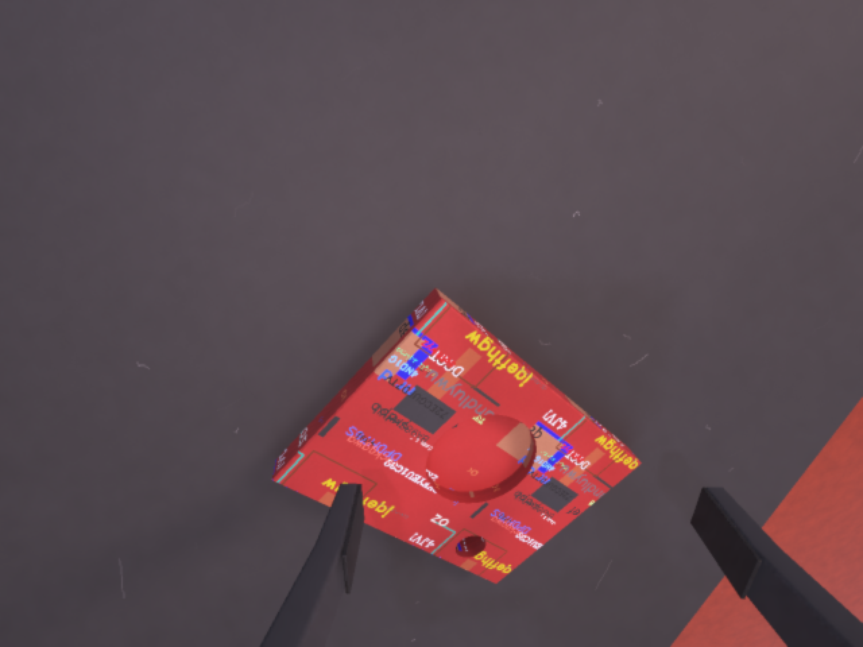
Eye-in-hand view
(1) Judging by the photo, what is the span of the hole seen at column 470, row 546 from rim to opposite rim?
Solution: 0.5 inches
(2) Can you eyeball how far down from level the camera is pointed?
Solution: 62 deg
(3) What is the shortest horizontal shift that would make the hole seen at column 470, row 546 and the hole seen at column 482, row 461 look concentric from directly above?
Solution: 1.7 inches
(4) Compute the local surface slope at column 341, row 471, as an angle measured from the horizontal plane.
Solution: 0 deg
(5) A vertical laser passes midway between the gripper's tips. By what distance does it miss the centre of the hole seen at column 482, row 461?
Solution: 0.4 inches
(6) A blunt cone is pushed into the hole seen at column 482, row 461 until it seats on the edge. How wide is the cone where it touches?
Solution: 1.6 inches
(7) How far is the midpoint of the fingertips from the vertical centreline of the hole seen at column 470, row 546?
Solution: 2.0 inches
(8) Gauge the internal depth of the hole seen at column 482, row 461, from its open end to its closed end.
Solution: 0.2 inches
